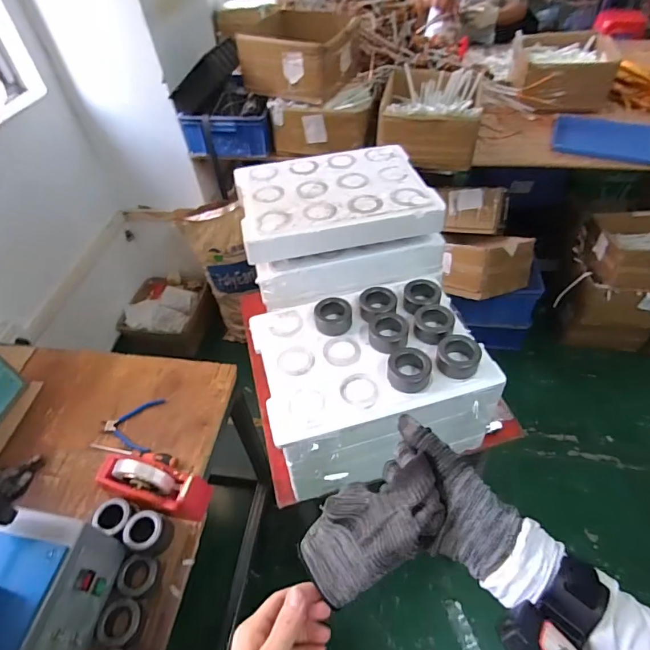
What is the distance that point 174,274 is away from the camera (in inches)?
79.18

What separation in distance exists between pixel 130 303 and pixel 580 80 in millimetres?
1941

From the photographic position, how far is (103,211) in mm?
1715

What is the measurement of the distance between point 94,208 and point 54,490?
1.161 meters

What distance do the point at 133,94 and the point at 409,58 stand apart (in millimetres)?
1006

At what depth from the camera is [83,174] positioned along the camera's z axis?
1601 mm

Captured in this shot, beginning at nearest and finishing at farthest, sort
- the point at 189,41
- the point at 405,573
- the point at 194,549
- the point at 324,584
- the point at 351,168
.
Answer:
the point at 324,584 < the point at 194,549 < the point at 351,168 < the point at 405,573 < the point at 189,41

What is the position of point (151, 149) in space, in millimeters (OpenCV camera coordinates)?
(-691, -701, 1722)

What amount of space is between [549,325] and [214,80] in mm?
1705

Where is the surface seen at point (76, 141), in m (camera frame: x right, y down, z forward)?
(-0.892, -0.657, 1.545)

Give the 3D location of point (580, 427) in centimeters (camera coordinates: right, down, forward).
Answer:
(92.0, 36.9, 155.3)

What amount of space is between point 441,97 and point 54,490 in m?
1.603

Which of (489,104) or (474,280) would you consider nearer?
(474,280)

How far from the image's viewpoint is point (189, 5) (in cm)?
146.0

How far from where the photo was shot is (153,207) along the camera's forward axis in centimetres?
183.8

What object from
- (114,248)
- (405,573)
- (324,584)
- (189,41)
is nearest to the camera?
(324,584)

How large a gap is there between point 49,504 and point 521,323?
1.533 m

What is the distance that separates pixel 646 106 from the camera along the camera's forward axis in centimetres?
155.6

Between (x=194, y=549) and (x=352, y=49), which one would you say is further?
(x=352, y=49)

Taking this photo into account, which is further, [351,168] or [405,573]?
[405,573]

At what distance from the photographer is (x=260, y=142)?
59.22 inches

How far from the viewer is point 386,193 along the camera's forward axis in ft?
2.748

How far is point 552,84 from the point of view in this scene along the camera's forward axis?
1.544m
